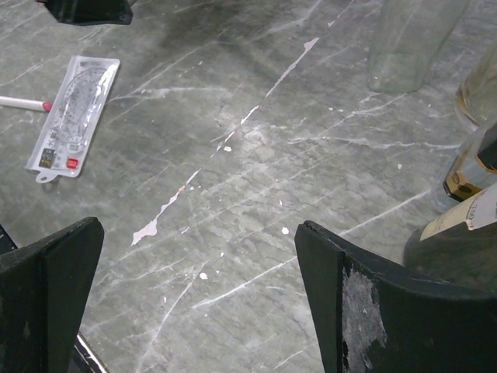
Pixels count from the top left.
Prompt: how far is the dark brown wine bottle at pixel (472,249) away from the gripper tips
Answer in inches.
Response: 6.0 inches.

